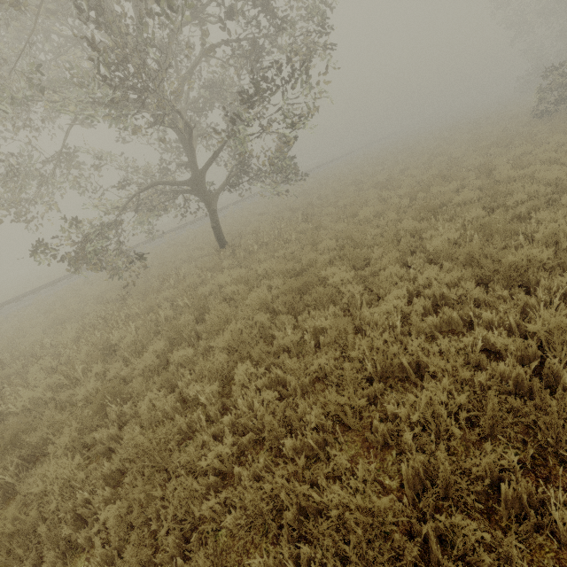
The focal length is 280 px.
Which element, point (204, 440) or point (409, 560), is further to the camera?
point (204, 440)

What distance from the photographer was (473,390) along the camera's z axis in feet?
11.5

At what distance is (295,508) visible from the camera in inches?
110

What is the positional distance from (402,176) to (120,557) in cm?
1628

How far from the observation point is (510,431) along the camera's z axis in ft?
8.87

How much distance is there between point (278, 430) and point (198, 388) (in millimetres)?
1495

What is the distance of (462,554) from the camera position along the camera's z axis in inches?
89.4

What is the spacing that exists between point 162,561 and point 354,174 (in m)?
22.5

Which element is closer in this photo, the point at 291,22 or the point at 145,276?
the point at 291,22

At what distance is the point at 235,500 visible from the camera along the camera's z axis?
2.92 metres

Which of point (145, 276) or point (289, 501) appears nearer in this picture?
point (289, 501)

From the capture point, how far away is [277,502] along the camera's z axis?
2.98m

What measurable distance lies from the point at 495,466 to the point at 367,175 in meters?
17.2

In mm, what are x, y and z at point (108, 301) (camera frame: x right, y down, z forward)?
(-6697, 695, 10852)

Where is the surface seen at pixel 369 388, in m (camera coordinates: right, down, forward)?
(1.13, 1.37, 3.70)

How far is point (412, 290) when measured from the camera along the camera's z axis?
17.6 feet

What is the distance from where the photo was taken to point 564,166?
28.9 feet

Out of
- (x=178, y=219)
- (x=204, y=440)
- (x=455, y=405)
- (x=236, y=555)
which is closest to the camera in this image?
(x=236, y=555)

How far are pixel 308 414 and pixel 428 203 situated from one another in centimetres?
772

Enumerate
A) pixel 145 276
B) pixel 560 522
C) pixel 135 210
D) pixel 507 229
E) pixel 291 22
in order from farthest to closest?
pixel 145 276
pixel 135 210
pixel 291 22
pixel 507 229
pixel 560 522

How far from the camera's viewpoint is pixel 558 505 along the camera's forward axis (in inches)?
84.4

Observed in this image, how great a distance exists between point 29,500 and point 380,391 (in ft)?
16.3

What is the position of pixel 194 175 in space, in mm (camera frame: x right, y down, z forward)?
(-3828, -4627, 12188)
